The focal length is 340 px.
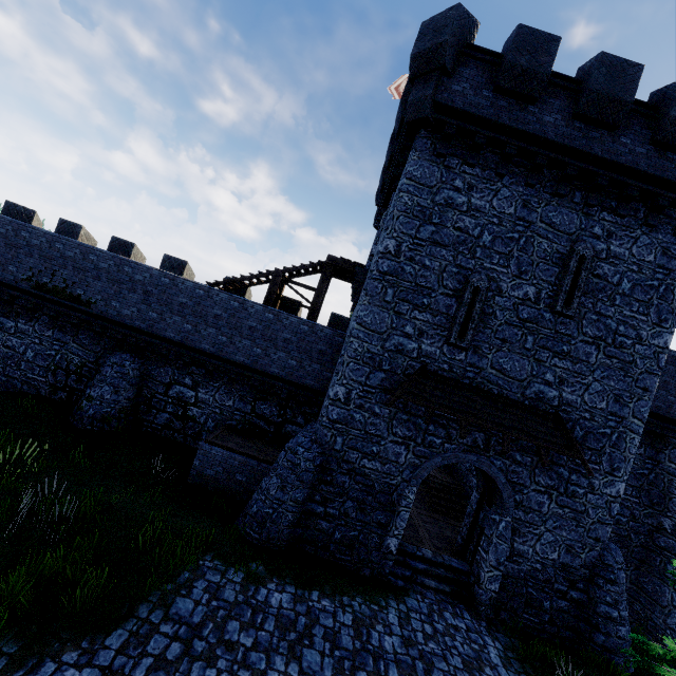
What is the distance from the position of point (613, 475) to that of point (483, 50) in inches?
547

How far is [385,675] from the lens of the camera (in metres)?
6.97

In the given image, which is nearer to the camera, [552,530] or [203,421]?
[552,530]

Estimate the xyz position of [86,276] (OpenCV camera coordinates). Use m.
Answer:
(-10.33, -2.53, 13.86)

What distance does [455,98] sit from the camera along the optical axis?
10.4 meters

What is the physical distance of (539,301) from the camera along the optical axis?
10.8 m

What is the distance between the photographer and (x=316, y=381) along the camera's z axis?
1378cm

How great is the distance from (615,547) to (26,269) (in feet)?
78.0

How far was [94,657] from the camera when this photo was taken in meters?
5.47

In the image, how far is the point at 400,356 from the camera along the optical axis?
422 inches

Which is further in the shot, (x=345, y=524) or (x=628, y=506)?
(x=628, y=506)

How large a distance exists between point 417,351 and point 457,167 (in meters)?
6.05

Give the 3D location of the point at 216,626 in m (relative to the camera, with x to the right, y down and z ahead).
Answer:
(-2.39, 5.67, 6.63)

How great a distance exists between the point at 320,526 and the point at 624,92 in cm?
1566

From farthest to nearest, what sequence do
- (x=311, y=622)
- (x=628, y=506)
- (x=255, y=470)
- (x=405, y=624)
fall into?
(x=628, y=506) → (x=255, y=470) → (x=405, y=624) → (x=311, y=622)

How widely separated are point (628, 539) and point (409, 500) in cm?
1036

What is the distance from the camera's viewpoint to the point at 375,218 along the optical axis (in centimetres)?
2056

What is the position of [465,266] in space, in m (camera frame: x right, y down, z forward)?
(4.06, -2.27, 10.78)

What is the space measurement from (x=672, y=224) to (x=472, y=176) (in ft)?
21.5

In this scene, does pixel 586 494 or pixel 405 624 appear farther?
pixel 586 494

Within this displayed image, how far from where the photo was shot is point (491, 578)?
34.0ft

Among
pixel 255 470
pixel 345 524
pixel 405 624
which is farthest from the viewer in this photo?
pixel 255 470

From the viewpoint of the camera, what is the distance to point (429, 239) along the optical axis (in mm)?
10805
